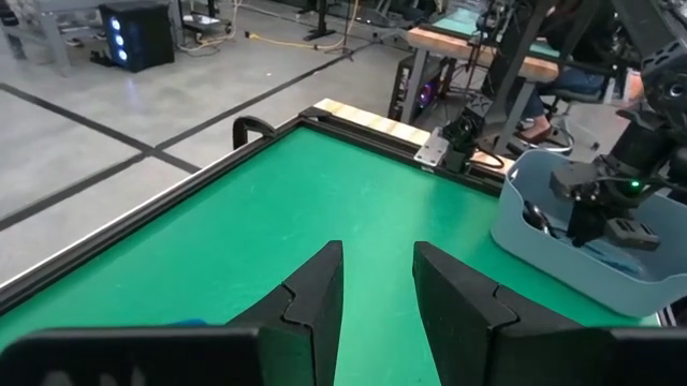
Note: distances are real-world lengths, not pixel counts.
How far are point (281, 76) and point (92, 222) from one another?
6.898 ft

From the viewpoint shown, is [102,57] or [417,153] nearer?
[417,153]

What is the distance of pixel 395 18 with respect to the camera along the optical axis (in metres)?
4.266

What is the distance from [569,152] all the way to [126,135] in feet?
10.143

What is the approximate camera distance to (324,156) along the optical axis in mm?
725

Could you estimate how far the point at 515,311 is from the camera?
6.3 centimetres

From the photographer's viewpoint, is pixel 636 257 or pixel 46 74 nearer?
pixel 636 257

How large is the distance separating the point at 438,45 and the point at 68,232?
1931mm

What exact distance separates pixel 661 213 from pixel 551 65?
1457mm

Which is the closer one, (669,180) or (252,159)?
(669,180)

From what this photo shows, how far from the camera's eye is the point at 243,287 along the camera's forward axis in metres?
0.448

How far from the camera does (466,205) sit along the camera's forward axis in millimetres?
652

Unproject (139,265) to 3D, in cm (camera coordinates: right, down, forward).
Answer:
(-27.4, 9.1, 45.5)

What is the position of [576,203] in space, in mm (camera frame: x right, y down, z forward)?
(353, 10, 530)

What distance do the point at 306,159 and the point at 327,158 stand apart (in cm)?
4.5

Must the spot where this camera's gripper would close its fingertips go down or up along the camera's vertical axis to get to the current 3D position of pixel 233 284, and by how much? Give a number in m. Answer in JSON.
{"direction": "down", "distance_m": 0.096}

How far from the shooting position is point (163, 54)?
2.971 m

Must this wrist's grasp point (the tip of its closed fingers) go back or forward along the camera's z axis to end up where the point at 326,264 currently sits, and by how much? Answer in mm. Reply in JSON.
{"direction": "back", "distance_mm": 23}

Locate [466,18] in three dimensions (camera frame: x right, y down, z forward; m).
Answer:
(0.725, -1.081, 2.099)

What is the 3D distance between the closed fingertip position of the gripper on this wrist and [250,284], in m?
0.383

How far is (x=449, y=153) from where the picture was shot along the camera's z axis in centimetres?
71.3

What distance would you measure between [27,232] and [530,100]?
276.2cm

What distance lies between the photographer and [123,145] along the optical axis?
6.661 feet

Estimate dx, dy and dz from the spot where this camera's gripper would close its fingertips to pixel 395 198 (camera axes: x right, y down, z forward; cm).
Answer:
(7.9, -1.4, 53.2)

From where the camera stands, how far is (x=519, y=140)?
239.6cm

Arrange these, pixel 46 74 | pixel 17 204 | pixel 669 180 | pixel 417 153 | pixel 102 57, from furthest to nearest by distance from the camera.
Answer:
pixel 102 57 > pixel 46 74 > pixel 17 204 > pixel 417 153 > pixel 669 180

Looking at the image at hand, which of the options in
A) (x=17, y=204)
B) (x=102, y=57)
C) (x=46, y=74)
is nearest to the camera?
(x=17, y=204)
